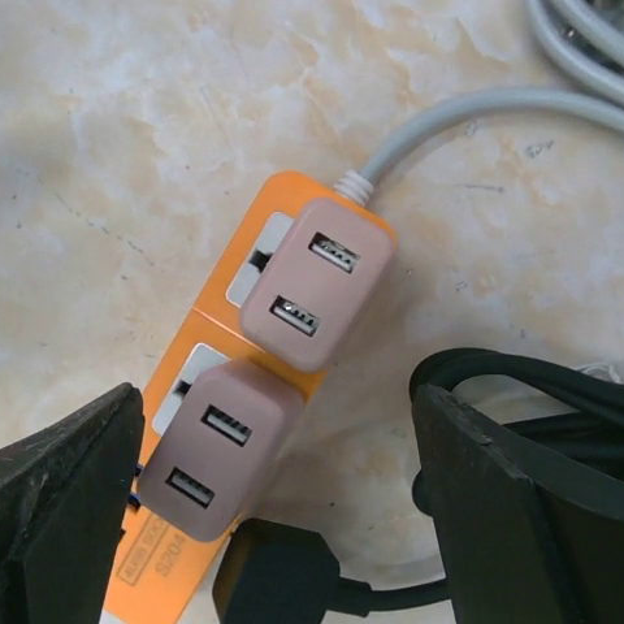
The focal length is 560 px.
Can you tell me the distance from the gripper's fingers to the plug at column 310, row 295? I need it in millimeters. A rough figure will do. Reply in plain English.
Answer:
My estimate: 28 millimeters.
Can you tell me the distance from the gripper's fingers to the orange power strip? I need it in millimeters. A rough figure will do. Reply in plain English.
Answer:
My estimate: 83 millimeters.
